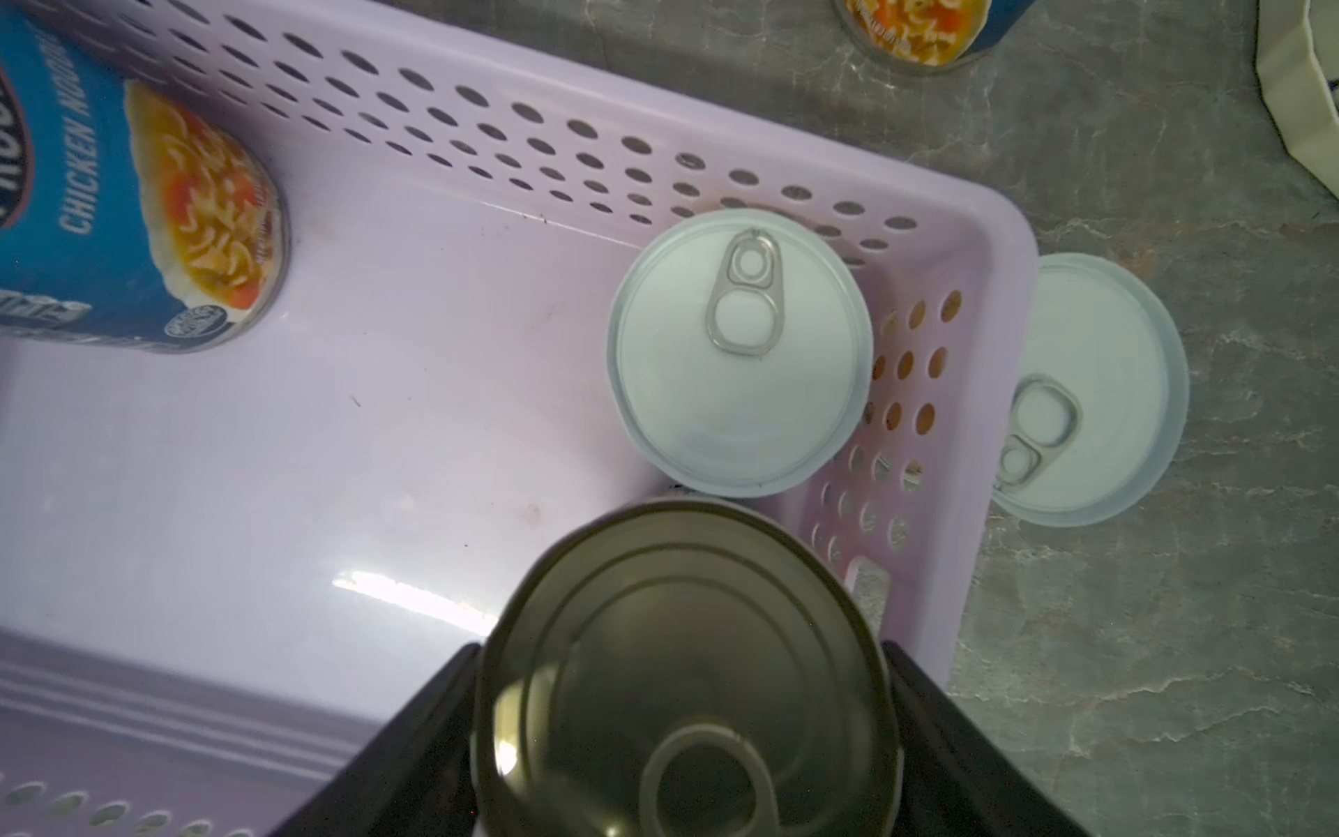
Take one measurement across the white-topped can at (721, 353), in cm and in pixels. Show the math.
Physical size ≈ 7.3 cm
Edge pixels: (607, 353), (872, 353)
Size in the image = 872 - 607 = 265 px
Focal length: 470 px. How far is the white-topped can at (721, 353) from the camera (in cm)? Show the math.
Depth = focal length × physical size / size in the image = 470 × 7.3 / 265 = 12.9 cm
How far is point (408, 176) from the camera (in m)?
0.184
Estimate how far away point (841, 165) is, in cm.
11.3
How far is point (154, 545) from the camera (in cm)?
18.2
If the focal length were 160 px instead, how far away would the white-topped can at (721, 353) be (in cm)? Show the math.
Depth = focal length × physical size / size in the image = 160 × 7.3 / 265 = 4.4 cm
